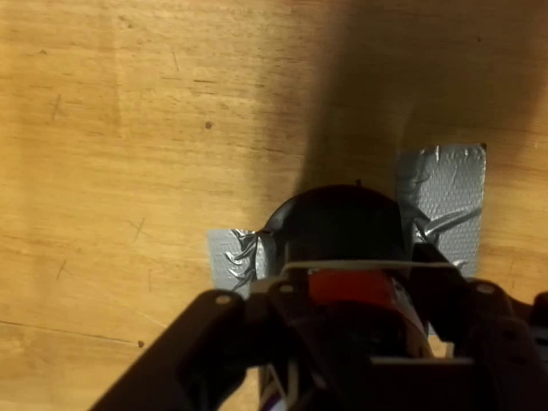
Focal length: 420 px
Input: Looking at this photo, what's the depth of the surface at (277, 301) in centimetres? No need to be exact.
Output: 12 centimeters
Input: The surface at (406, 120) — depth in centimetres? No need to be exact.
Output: 23 centimeters
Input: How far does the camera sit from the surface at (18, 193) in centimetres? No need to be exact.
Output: 27 centimeters
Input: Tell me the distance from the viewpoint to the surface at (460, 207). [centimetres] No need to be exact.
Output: 24 centimeters
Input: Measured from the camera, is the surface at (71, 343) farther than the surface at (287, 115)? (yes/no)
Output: yes
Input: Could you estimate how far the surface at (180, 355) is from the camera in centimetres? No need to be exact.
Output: 9 centimeters
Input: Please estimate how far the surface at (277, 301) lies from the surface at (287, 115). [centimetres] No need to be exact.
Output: 14 centimeters
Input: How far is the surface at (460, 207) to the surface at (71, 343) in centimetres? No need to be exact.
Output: 29 centimeters
